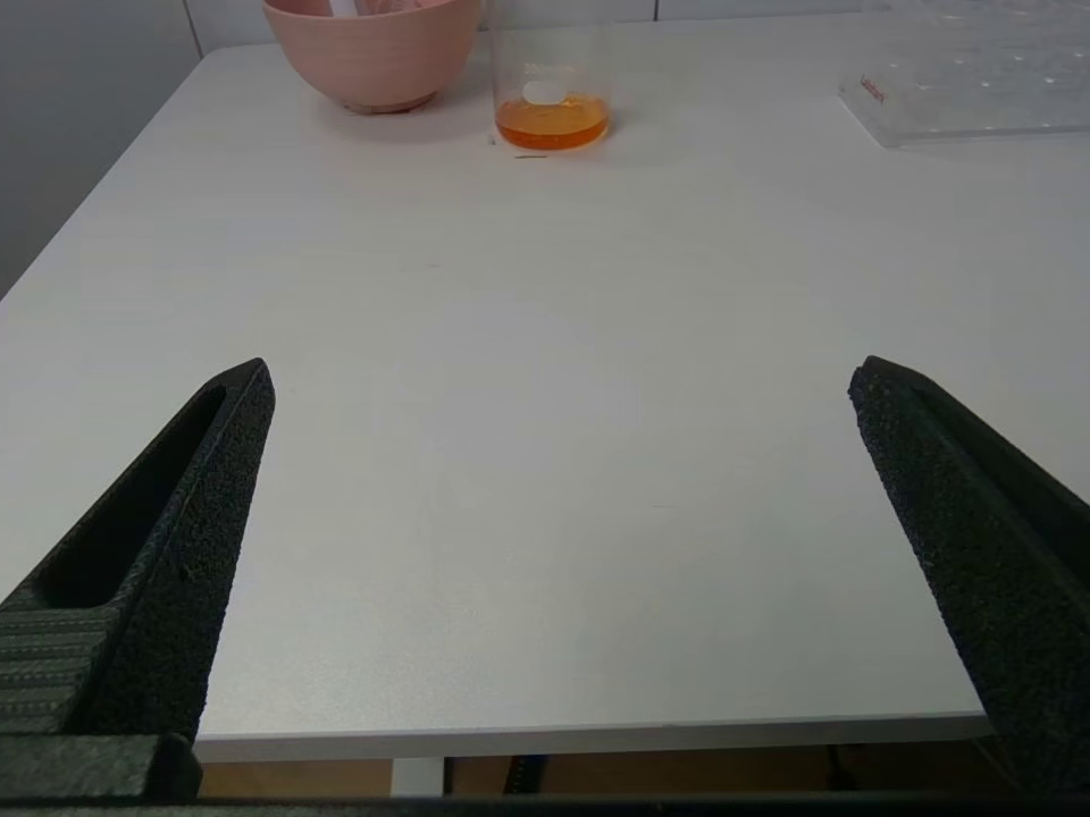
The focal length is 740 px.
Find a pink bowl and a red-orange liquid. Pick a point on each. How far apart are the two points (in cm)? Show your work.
Pink bowl: pixel (377, 60), depth ≈ 46.0 cm
Red-orange liquid: pixel (559, 126), depth ≈ 45.4 cm
Offset across the image ≈ 12.2 cm
Depth offset = 46.0 - 45.4 = 0.6 cm
Total distance = sqrt(offset across the image^2 + depth offset^2) = sqrt(12.2^2 + 0.6^2) = 12.2 cm
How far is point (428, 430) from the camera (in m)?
0.291
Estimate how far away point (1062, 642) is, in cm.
7.4
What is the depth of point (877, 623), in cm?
22.1
